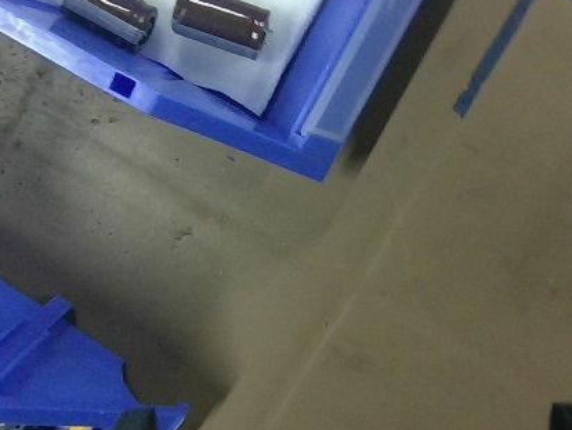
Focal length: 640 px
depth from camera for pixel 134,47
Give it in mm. 369 mm from the camera.
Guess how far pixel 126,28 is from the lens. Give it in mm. Around 361 mm.
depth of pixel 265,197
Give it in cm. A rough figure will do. I'd estimate 43 cm.
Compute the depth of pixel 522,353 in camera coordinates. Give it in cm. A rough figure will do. Approximately 45 cm.
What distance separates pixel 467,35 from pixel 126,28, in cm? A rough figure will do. I get 21 cm.
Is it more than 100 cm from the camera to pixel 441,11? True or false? false
